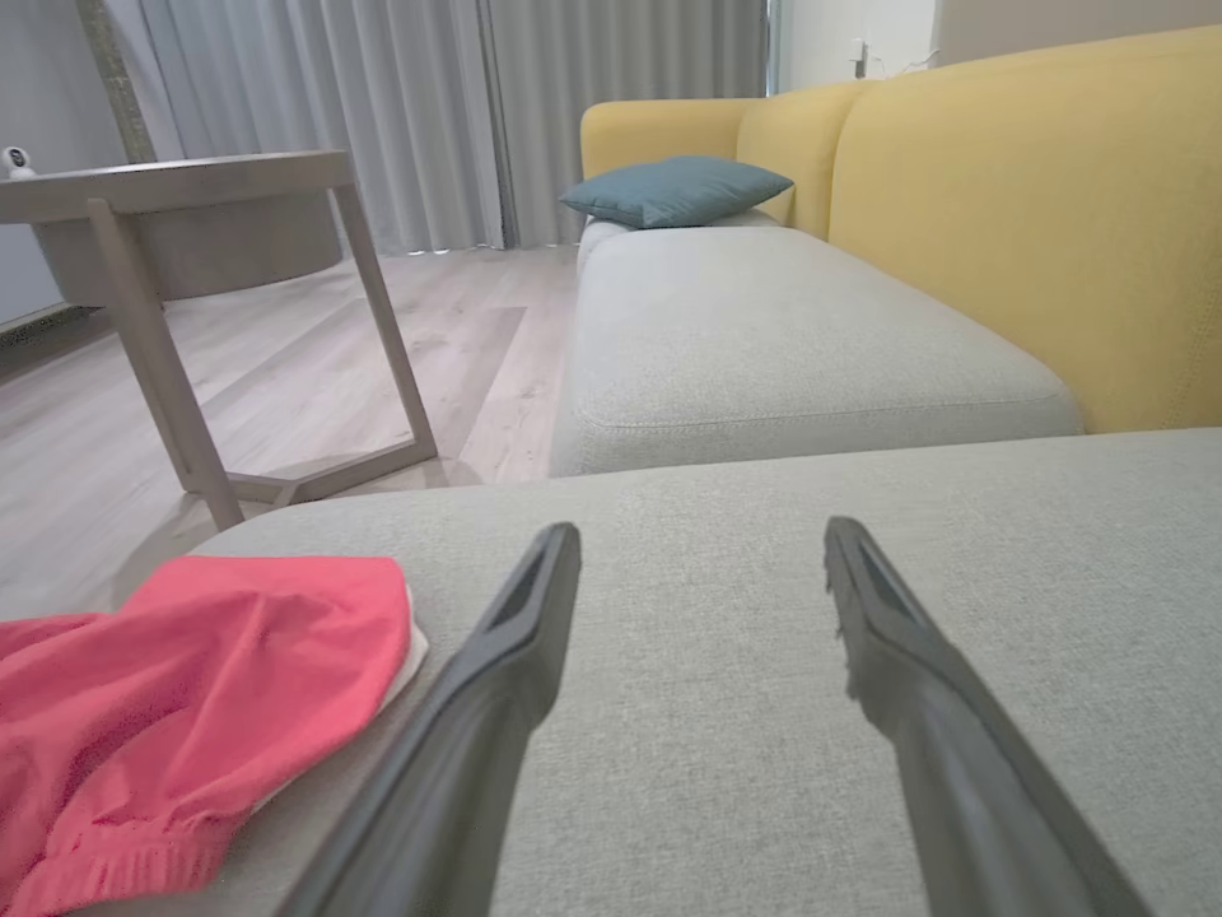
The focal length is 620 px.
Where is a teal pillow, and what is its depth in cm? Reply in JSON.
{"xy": [690, 189], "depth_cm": 158.9}
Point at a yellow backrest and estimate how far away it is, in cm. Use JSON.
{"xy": [1188, 201], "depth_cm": 55.7}
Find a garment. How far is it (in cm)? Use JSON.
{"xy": [96, 734], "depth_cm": 20.5}
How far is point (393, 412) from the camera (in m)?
1.491
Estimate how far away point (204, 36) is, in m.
2.841
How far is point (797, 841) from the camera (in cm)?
20.1
